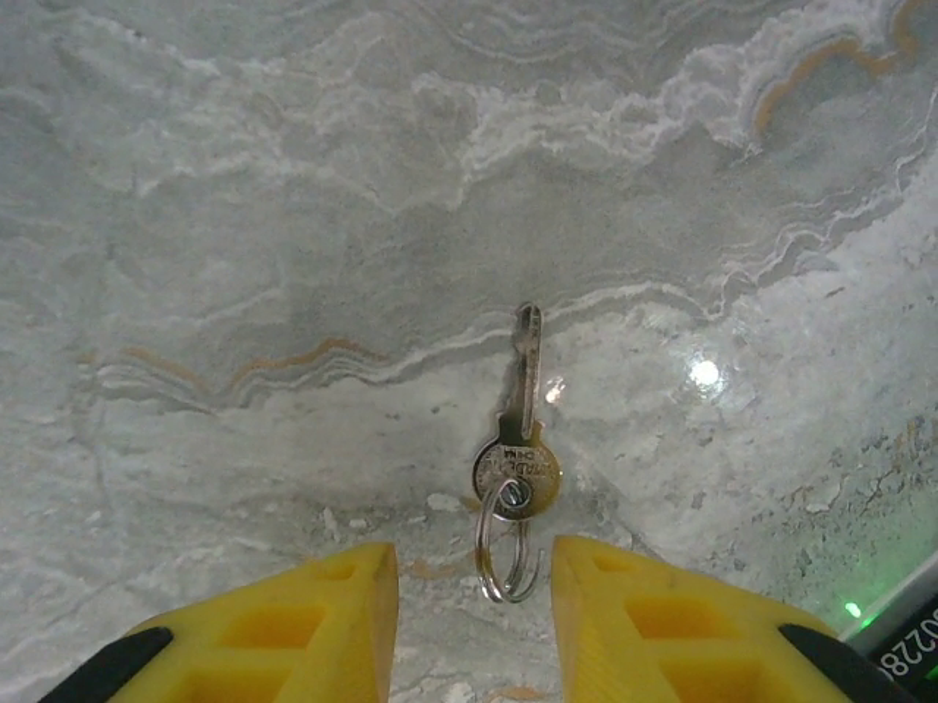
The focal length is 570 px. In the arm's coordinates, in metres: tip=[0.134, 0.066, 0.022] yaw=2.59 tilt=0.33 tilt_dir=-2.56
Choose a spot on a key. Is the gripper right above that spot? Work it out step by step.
Key: at (516, 454)
Going straight down, the gripper lands at: (464, 528)
Gap right in the picture ≈ 0.010 m
Gap up in the picture ≈ 0.014 m
Picture right, in the arm's axes = (cos(yaw), sin(yaw)) = (cos(2.59), sin(2.59)) = (-0.852, 0.524)
Picture up, in the arm's axes = (-sin(yaw), cos(yaw)) = (-0.524, -0.852)
Move = gap right × picture right + gap up × picture up = 0.010 × (-0.852, 0.524) + 0.014 × (-0.524, -0.852) = (-0.016, -0.007) m
New position = tip + move = (0.134, 0.066) + (-0.016, -0.007) = (0.118, 0.059) m
Distance to move = √((-0.016)² + (-0.007)²) = 0.017 m
Lined up (within 0.02 m)? 0.017 < 0.02, so yes
